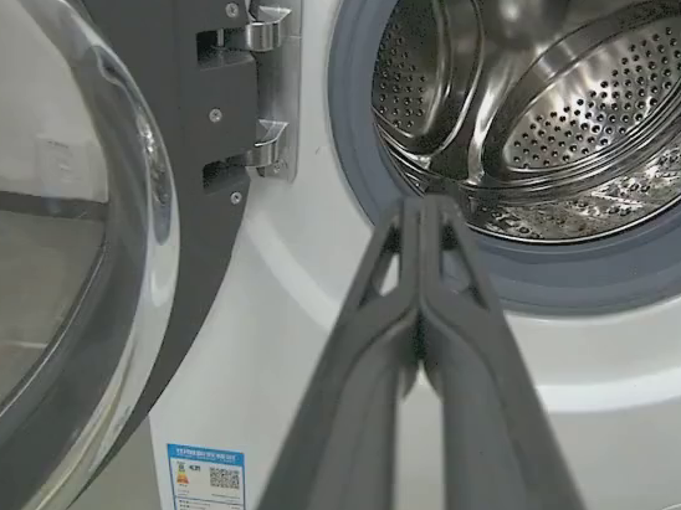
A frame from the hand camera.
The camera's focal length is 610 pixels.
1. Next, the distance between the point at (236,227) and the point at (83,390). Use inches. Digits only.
4.9
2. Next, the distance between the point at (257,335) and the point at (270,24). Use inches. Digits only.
9.1
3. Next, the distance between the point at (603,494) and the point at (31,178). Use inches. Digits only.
19.3
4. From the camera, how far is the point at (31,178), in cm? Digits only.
29.7
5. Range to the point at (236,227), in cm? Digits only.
39.6
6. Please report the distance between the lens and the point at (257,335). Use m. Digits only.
0.482
